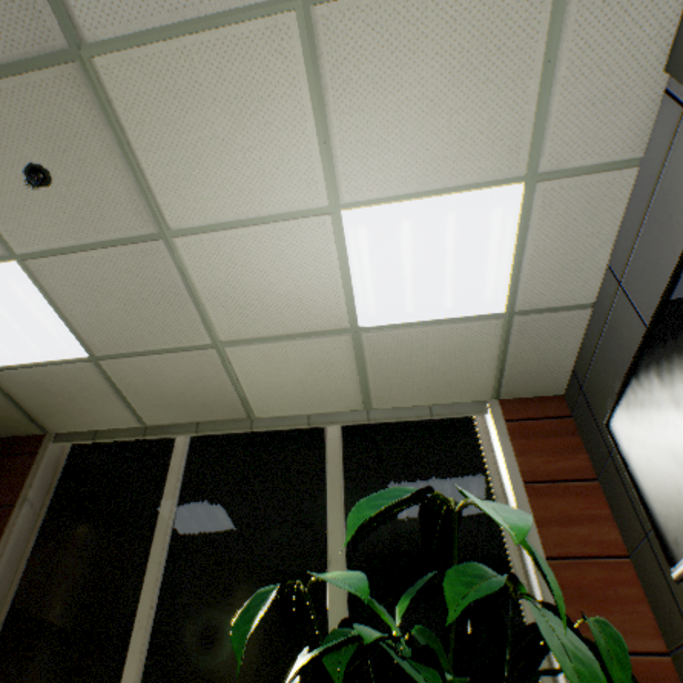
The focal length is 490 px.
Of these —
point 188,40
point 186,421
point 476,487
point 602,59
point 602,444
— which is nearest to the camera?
point 188,40

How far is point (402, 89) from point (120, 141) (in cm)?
139

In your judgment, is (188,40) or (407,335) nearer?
(188,40)

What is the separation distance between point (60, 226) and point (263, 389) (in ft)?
6.28

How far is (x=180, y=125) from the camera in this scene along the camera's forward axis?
227 centimetres

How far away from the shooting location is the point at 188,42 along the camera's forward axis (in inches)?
78.9

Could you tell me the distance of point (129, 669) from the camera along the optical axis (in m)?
3.20

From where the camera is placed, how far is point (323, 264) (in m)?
2.97

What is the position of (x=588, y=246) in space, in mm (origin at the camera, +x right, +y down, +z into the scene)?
(1374, -547, 2960)

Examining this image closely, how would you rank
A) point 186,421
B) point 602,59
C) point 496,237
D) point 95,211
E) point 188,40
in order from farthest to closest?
point 186,421 → point 496,237 → point 95,211 → point 602,59 → point 188,40

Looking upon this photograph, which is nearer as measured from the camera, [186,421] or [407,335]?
[407,335]

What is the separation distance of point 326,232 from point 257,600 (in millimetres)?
1999

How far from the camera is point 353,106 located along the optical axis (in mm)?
2268

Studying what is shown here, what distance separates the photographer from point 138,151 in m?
2.35

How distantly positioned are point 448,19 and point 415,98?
1.08ft

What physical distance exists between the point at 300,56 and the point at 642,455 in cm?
255

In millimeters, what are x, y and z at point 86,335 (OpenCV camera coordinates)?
(-1861, -46, 3368)

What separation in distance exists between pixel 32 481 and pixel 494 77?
4525 mm

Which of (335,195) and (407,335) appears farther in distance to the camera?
(407,335)

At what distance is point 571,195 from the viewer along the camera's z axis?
2.70m

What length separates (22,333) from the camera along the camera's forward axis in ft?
10.9

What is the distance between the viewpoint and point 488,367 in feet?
12.4

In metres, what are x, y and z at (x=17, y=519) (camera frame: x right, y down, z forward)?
(-2.70, 1.48, 3.84)
